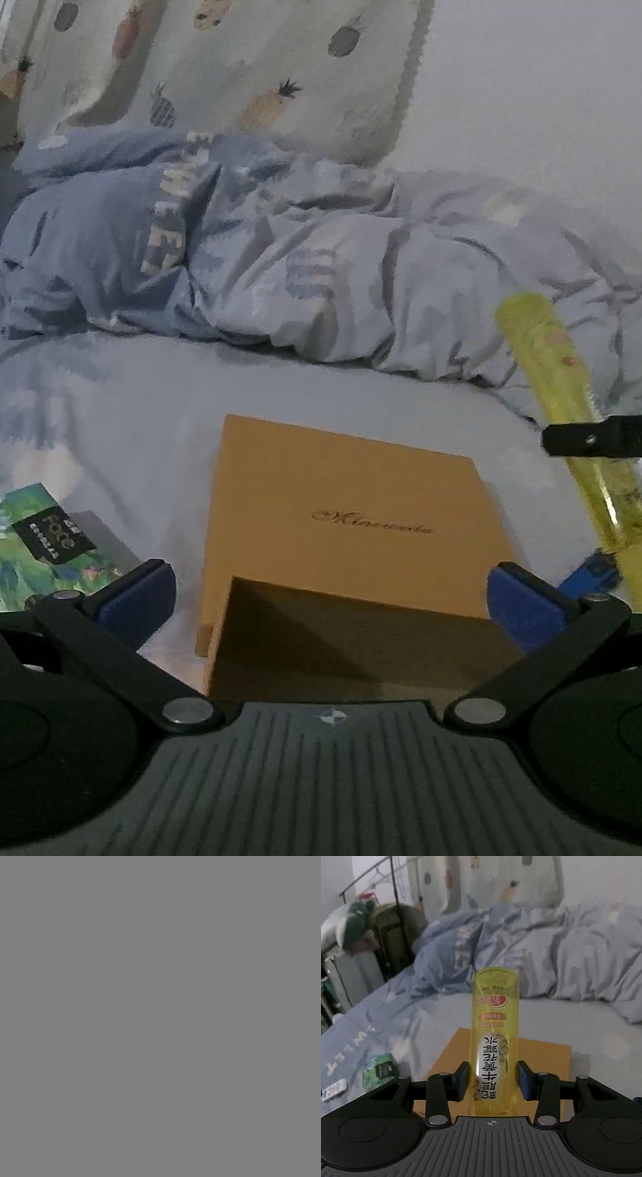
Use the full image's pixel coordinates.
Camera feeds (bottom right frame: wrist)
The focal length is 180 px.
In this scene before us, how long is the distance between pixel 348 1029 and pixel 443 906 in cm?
98.5

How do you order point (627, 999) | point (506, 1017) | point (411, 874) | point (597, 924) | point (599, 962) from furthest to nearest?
point (411, 874) > point (597, 924) > point (599, 962) > point (627, 999) > point (506, 1017)

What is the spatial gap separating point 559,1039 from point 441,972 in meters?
0.51

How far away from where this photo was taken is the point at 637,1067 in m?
0.34

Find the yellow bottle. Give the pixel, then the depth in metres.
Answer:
[494, 1029], 0.131 metres

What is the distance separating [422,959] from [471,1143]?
0.83 metres

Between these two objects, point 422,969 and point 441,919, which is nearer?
point 422,969

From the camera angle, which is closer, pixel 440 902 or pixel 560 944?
pixel 560 944

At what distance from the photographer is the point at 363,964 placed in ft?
3.38

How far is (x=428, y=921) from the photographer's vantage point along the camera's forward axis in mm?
1274

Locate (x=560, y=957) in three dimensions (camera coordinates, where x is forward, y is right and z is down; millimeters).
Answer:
(591, 277, -212)

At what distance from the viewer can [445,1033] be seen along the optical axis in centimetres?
54.6

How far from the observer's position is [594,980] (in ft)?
1.75

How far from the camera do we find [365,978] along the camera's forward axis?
3.536ft

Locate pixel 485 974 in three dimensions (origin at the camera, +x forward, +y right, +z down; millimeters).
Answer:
(152, 3, -34)

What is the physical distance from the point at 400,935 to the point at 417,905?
0.28 meters

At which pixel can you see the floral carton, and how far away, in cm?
(381,1070), 39.3 cm

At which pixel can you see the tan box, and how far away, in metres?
[544,1066], 0.353 metres

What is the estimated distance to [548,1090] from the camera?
0.08 meters

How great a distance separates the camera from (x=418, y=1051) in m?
0.50
